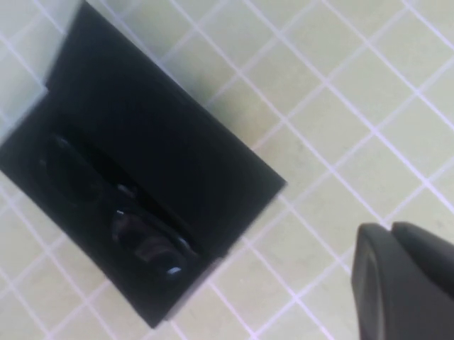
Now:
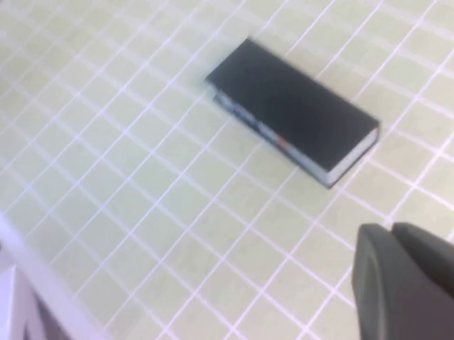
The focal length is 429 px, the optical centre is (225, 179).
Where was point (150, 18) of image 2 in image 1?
out of view
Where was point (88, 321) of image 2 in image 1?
out of view
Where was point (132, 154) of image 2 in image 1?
out of view
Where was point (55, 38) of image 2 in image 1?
out of view
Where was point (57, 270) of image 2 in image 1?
out of view
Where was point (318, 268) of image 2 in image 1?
out of view
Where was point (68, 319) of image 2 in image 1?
out of view
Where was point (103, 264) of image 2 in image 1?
out of view
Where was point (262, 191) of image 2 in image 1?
[73, 268]
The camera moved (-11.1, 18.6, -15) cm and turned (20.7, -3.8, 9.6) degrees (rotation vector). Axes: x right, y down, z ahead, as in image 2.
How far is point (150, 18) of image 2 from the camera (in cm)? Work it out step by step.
In image 1: out of view, so can't triangulate
Depth by eye ≈ 60.1 cm
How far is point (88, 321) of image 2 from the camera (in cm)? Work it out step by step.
In image 1: out of view, so can't triangulate
Depth by eye ≈ 42.1 cm
